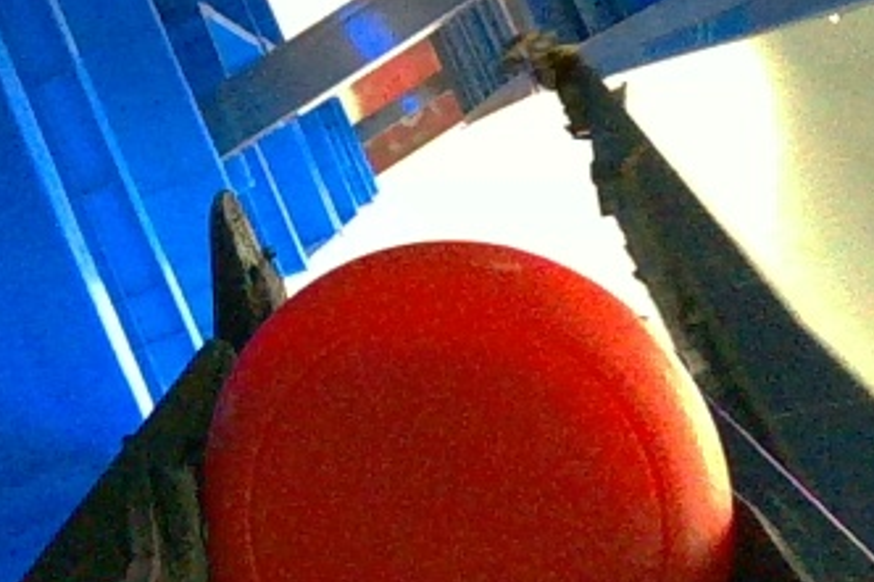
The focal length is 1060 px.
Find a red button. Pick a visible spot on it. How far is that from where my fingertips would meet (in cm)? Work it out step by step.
Where the fingertips would meet: pixel (411, 375), depth: about 10.2 cm
Red button: pixel (462, 496), depth: about 6.9 cm
Forward = object depth - fingertip depth = 6.9 - 10.2 = -3.3 cm
Right of the fingertips: about 0.1 cm
Down from the fingertips: about 0.1 cm
Distance = sqrt(forward^2 + right^2 + down^2) = sqrt((-3.3)^2 + 0.1^2 + 0.1^2) = 3.3 cm
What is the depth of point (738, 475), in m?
0.073
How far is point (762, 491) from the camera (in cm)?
7.2
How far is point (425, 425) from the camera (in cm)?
7.0
